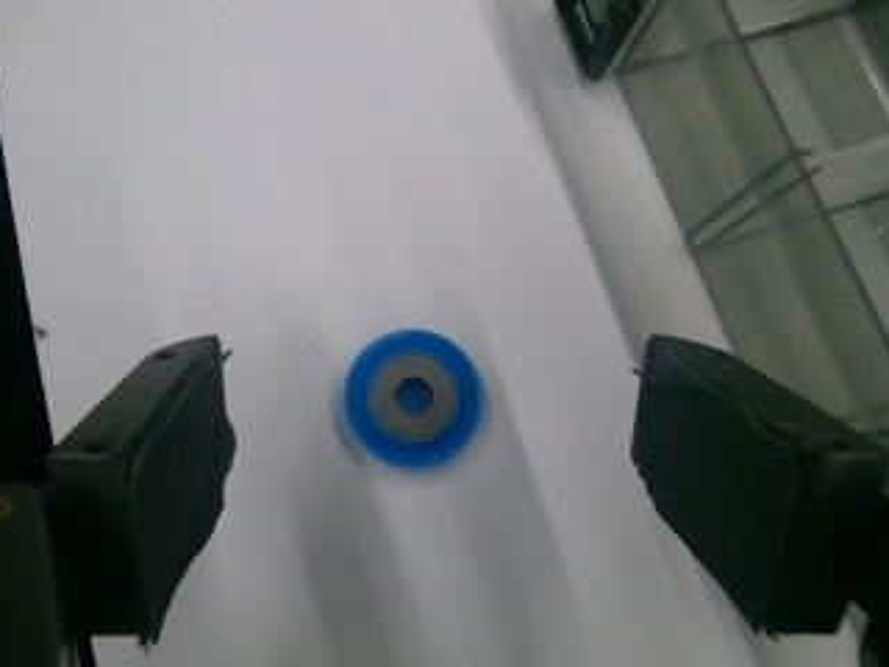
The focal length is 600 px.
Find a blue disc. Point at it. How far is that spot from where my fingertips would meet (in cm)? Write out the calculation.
Where the fingertips would meet: pixel (424, 379), depth ≈ 11.2 cm
Blue disc: pixel (412, 382), depth ≈ 12.7 cm
Ahead = object depth − fingertip depth = 12.7 − 11.2 = 1.5 cm
Right of the fingertips ≈ -0.1 cm
Down from the fingertips ≈ 0.2 cm
Distance = √(ahead² + right² + down²) = √(1.5² + (-0.1)² + 0.2²) = 1.5 cm
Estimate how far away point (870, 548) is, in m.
0.063
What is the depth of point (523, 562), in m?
0.125
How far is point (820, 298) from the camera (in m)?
0.101
